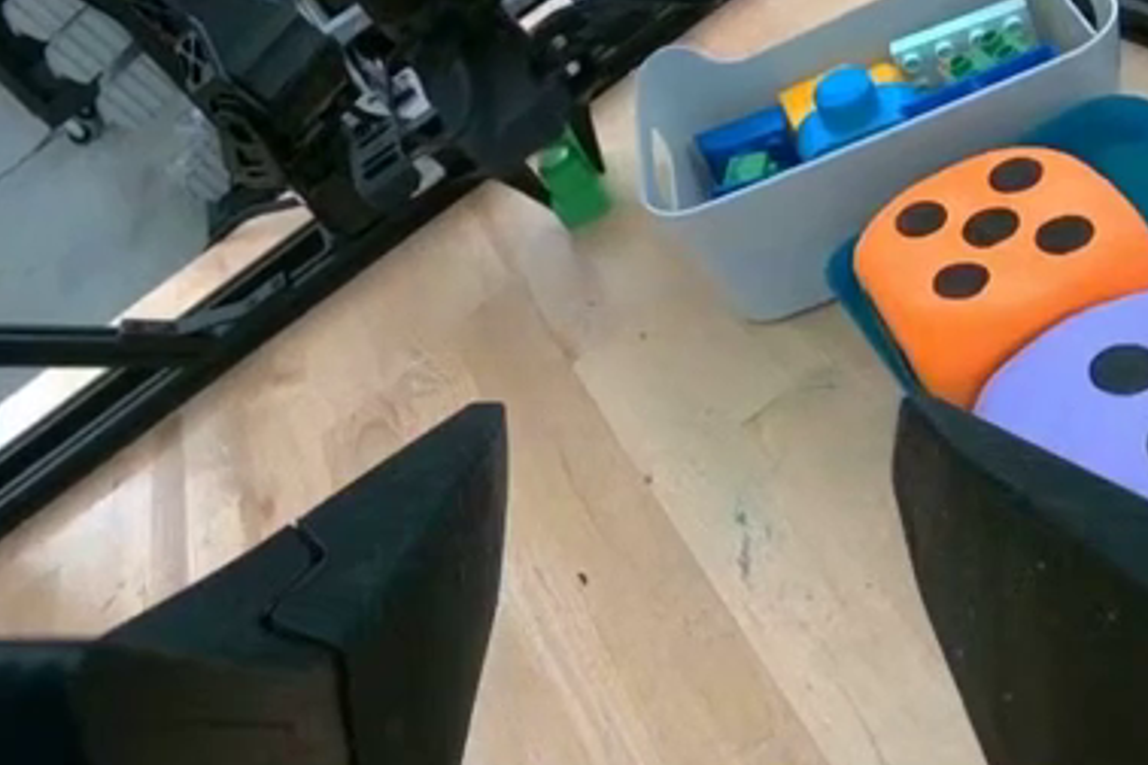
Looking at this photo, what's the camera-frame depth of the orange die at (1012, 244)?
29.9 cm
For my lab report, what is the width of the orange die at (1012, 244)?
7.9 cm
